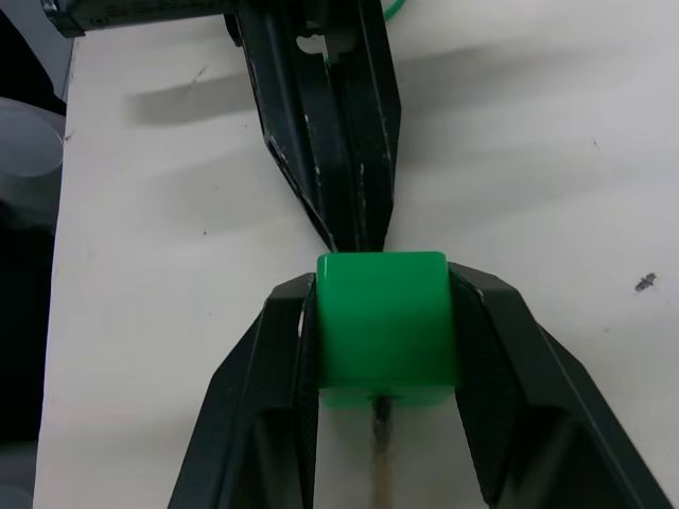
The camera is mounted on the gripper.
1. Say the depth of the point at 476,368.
About 0.071 meters from the camera.
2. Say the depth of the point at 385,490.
About 0.091 meters from the camera.
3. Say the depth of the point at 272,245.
About 0.118 meters from the camera.
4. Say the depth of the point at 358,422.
About 0.097 meters from the camera.
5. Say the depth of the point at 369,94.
About 0.097 meters from the camera.
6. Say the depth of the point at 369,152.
About 0.096 meters from the camera.
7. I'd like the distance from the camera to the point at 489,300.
0.072 meters, roughly.
